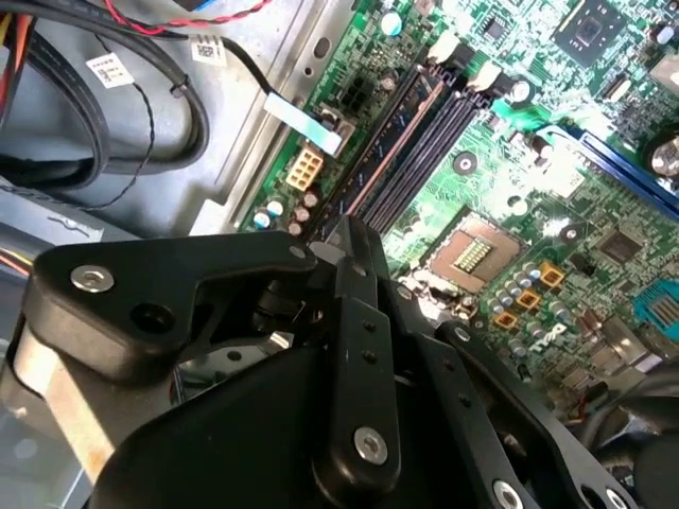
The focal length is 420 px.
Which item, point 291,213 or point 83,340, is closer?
point 83,340

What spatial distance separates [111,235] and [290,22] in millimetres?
126

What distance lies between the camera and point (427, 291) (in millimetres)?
240

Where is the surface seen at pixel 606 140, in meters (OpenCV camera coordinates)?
(0.129, -0.054, 0.200)

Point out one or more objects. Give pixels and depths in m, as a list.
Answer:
- ram (387,143): 0.169 m

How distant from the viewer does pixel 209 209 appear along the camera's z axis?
0.222 m

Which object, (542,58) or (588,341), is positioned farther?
(588,341)

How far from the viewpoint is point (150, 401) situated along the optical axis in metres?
0.065

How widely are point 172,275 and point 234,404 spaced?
0.028 meters

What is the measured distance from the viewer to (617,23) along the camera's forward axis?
17.3cm

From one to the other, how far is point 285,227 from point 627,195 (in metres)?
0.177

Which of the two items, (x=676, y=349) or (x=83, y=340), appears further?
(x=676, y=349)

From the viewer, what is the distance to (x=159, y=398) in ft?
0.219

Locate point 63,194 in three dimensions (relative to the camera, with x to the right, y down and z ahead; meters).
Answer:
(-0.146, -0.031, 0.220)

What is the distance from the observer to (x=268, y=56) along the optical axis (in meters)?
0.193

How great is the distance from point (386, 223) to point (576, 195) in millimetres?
99

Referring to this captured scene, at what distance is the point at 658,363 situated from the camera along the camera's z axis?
0.219 m

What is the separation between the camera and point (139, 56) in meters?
0.189
